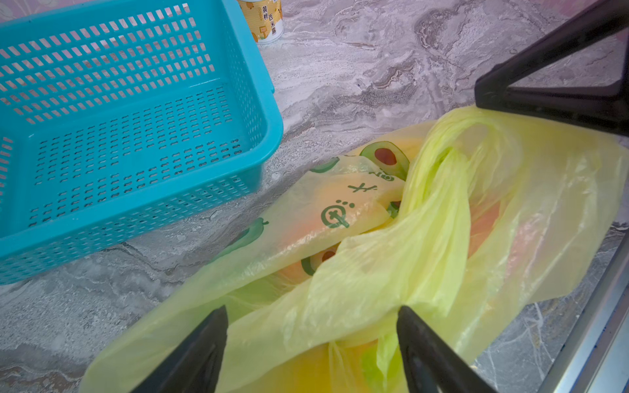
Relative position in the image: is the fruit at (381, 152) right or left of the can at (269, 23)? right
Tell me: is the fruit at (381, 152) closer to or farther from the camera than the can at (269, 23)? closer
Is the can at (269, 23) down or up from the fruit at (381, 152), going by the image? up
